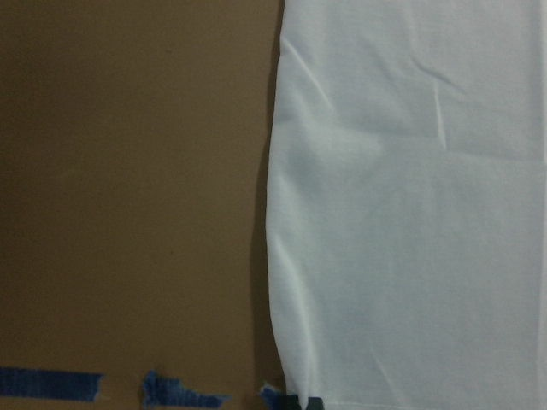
Operator: Depth of the spot at (x=529, y=234) from the viewer, in millimeters?
Robot: Roughly 195 millimetres.
Operator: Depth of the spot at (x=67, y=21) from the viewer, in millimeters?
Robot: Roughly 161 millimetres.
Operator: Depth of the spot at (x=424, y=207) from the viewer, in millimeters?
Robot: Roughly 185 millimetres.
Operator: Depth of the spot at (x=394, y=253) from the viewer, in millimeters?
Robot: Roughly 179 millimetres.
Operator: Depth of the spot at (x=212, y=117) from the viewer, in millimeters?
Robot: Roughly 169 millimetres.
Operator: Depth of the spot at (x=290, y=90) from the viewer, in millimeters?
Robot: Roughly 178 millimetres.
Operator: From where this photo was taken, how far away is the spot at (x=48, y=322), in millimeters?
Robot: Roughly 147 millimetres.
Operator: How far apart are the spot at (x=48, y=322) and the spot at (x=394, y=253) in real space, point to point, in millimeters?
Robot: Roughly 143 millimetres.
